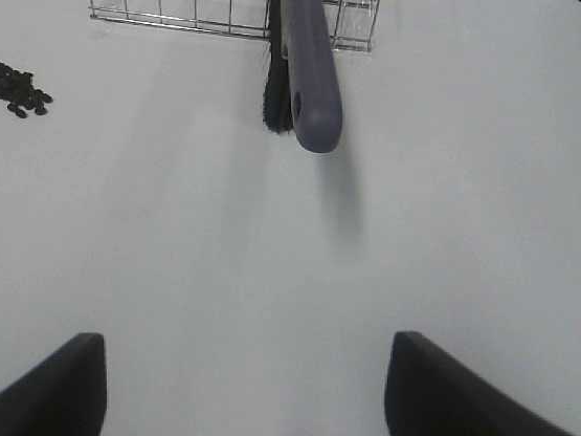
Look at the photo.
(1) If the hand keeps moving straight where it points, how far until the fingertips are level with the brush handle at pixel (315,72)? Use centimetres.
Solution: 22.1 cm or so.
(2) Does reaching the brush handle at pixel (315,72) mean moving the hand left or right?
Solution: Looks like right.
